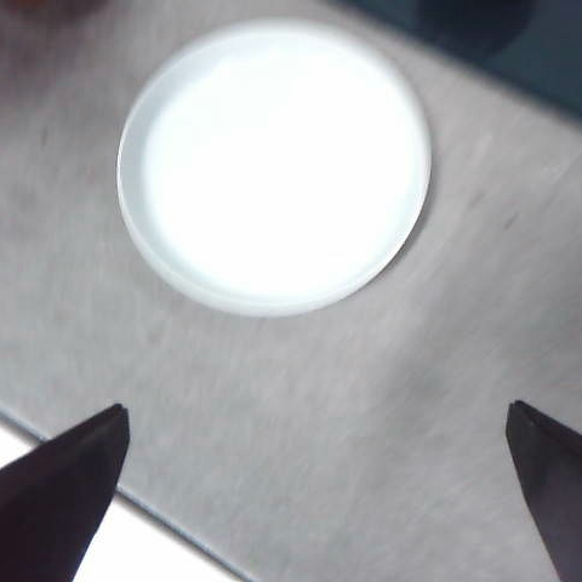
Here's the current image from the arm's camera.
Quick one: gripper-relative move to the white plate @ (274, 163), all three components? 2.7cm left / 2.2cm up / 24.5cm forward
